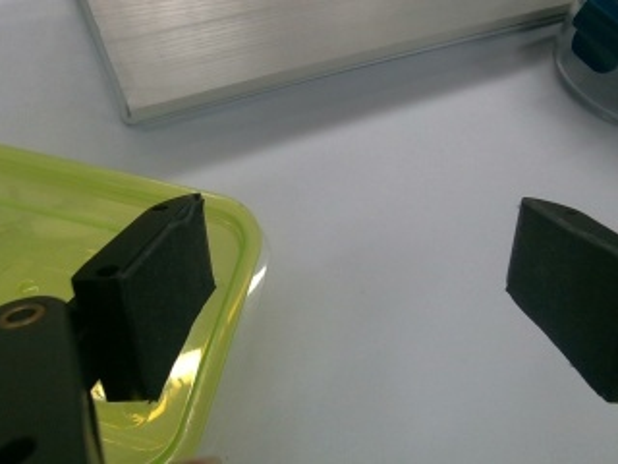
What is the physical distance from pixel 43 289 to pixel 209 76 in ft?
0.503

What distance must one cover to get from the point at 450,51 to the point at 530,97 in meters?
0.072

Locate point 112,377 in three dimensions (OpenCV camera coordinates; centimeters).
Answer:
(-3.6, 2.7, 7.9)

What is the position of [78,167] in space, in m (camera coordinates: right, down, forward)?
(-0.096, -0.027, 0.180)

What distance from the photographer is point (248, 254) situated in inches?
6.52

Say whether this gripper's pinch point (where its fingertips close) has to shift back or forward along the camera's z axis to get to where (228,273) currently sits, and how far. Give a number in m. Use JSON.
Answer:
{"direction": "forward", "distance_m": 0.065}

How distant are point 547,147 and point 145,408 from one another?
0.946ft

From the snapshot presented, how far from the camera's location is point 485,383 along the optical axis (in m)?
0.194

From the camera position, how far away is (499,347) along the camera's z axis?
204 mm

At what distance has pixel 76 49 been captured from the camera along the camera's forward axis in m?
0.289

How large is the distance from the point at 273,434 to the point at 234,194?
125mm

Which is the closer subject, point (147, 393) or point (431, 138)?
point (147, 393)

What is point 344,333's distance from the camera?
20.1cm

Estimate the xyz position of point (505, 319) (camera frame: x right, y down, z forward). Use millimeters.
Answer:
(102, 46, 212)

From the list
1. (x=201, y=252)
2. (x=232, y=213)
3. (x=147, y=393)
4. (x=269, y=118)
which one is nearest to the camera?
(x=147, y=393)

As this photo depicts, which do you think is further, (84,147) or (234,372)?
(84,147)

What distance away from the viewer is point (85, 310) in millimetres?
75

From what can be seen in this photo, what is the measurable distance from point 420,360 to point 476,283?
5.6 cm

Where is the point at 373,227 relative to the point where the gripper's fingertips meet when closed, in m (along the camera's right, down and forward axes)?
(0.026, 0.002, 0.128)

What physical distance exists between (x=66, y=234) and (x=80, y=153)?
0.175ft

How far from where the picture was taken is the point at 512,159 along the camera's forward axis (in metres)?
0.273

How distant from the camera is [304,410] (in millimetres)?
182

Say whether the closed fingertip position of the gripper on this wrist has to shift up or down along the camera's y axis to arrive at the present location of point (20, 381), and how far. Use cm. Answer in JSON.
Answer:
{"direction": "down", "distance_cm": 2.4}

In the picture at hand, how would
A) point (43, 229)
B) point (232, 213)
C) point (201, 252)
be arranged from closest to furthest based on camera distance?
point (201, 252)
point (232, 213)
point (43, 229)

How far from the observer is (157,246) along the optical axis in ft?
0.275

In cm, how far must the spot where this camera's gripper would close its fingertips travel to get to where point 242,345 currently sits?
11.2

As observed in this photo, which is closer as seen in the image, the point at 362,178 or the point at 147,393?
the point at 147,393
